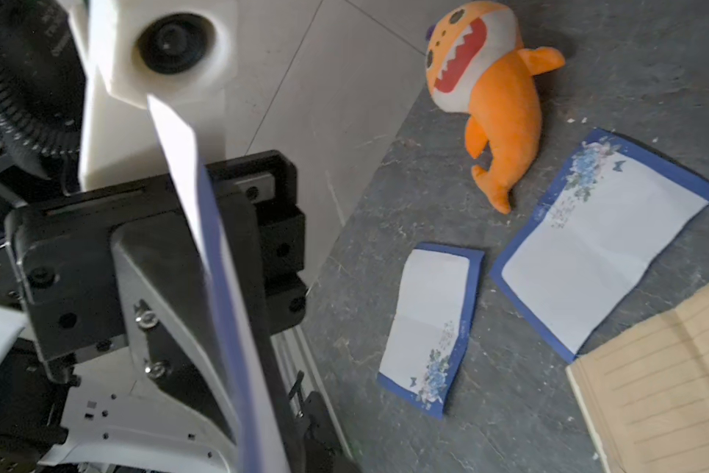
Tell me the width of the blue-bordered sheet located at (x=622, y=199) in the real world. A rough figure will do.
~11 cm.
